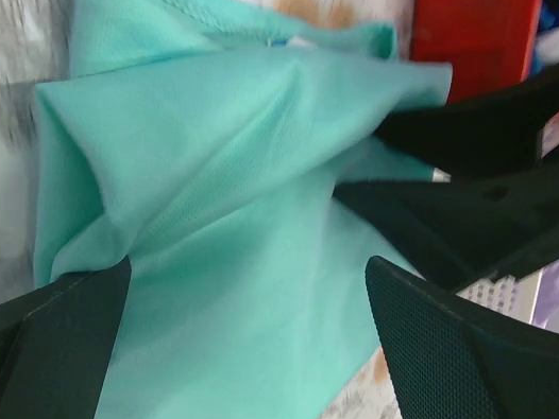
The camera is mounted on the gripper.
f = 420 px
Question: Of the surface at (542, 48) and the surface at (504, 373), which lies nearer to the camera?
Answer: surface at (504, 373)

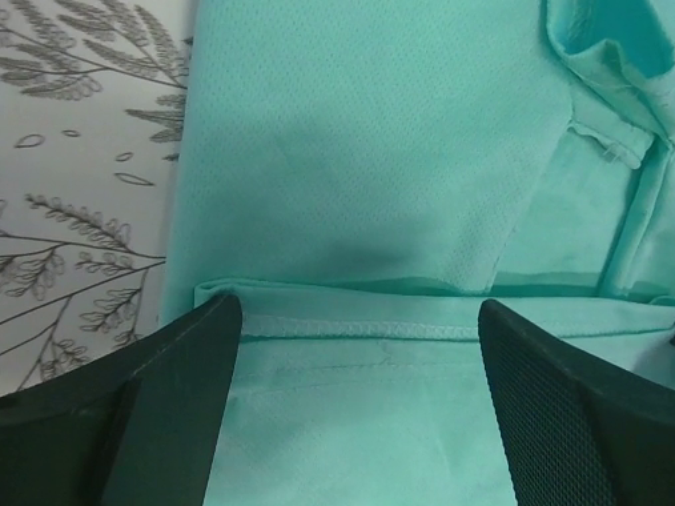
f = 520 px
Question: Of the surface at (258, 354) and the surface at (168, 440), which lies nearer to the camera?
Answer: surface at (168, 440)

